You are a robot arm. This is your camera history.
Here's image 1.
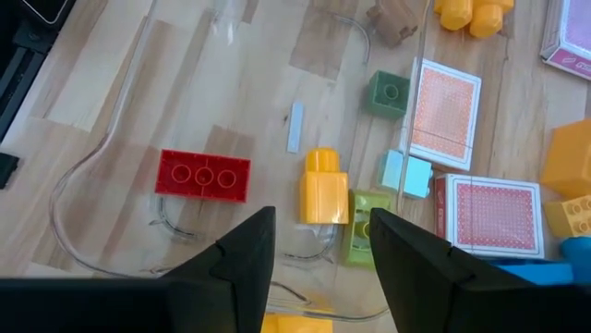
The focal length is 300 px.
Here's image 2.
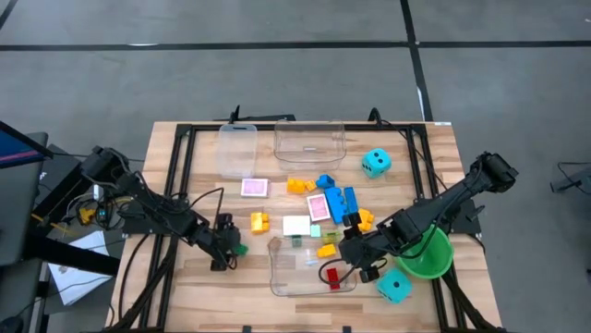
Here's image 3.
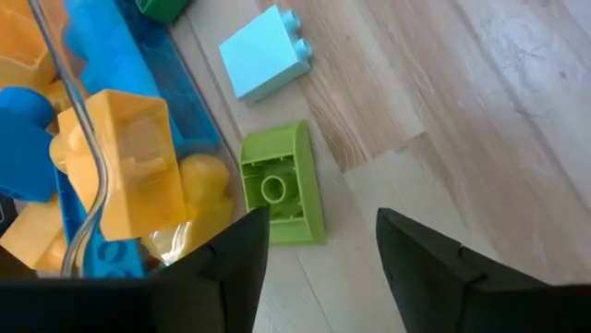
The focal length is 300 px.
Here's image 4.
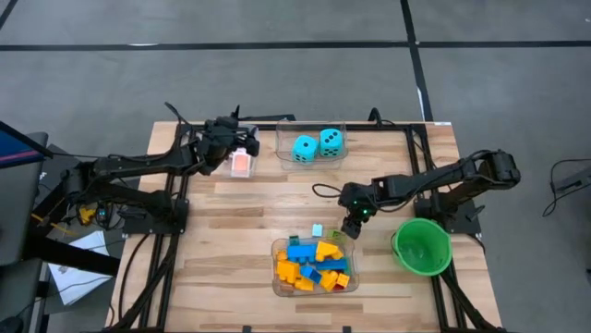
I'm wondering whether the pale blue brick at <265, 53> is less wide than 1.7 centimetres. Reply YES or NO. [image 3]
NO
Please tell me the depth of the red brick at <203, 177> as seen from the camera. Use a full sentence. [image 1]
The camera is separated from the red brick at <203, 177> by 21.6 centimetres.
